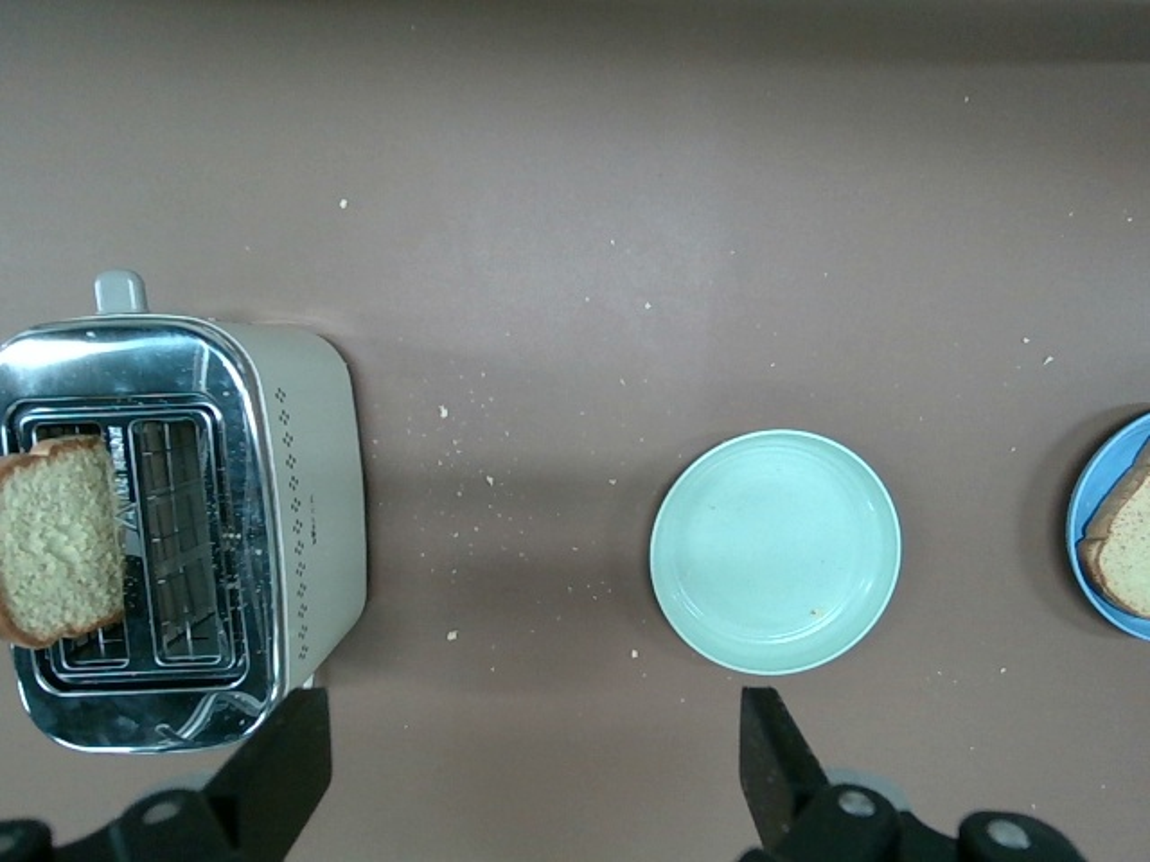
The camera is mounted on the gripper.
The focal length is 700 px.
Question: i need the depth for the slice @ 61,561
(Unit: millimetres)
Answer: roughly 365 mm

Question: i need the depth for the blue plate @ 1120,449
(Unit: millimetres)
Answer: roughly 549 mm

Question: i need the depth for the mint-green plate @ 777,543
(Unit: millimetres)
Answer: roughly 563 mm

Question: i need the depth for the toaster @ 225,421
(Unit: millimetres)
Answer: roughly 372 mm

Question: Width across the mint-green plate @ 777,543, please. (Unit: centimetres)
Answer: roughly 20 cm

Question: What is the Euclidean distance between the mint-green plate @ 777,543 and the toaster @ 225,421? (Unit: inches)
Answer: roughly 16 in

